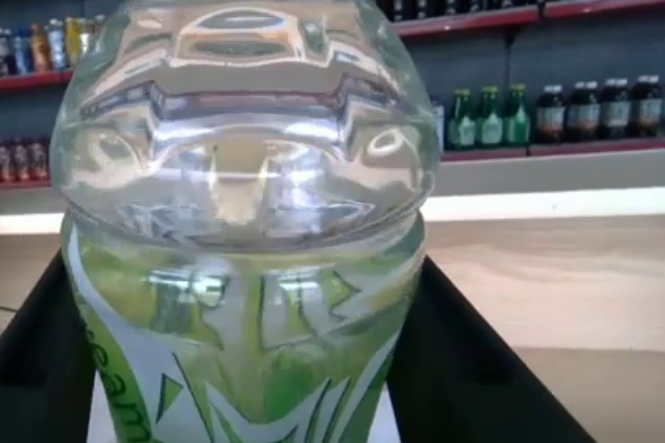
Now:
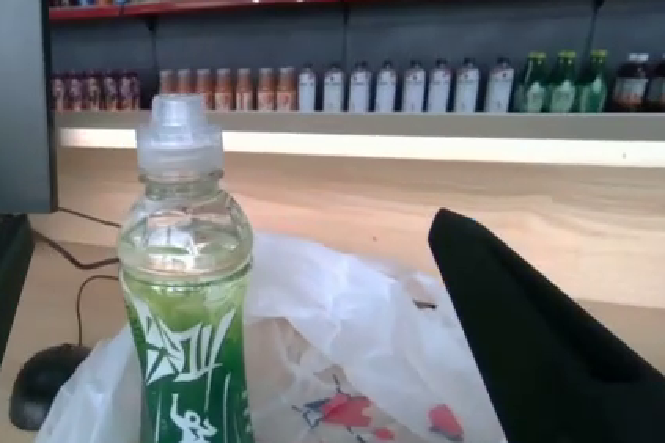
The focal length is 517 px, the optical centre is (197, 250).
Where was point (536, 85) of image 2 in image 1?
[466, 120]
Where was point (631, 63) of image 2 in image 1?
[547, 94]
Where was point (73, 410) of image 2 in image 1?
out of view
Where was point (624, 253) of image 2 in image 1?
[569, 297]
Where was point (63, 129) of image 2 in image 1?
out of view
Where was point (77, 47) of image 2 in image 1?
[18, 114]
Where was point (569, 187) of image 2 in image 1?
[506, 235]
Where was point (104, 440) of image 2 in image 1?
out of view
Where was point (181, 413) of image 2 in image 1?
out of view
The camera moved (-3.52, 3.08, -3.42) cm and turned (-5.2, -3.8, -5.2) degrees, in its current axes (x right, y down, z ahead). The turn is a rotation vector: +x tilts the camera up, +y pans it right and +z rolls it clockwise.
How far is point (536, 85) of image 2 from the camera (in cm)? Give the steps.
Same point in image 1: (466, 120)
Lens distortion: small
Without the rotation = (466, 120) rotated by (5.2, 3.8, 5.2) degrees = (533, 91)
Disparity in y = 91 - 85 = 6 px, too small to triangulate
Estimated depth ≈ 150.6 cm
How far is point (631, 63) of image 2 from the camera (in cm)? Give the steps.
Same point in image 1: (547, 94)
Lens distortion: small
Without the rotation = (547, 94) rotated by (5.2, 3.8, 5.2) degrees = (628, 69)
Disparity in y = 69 - 63 = 6 px, too small to triangulate
Estimated depth ≈ 145.1 cm
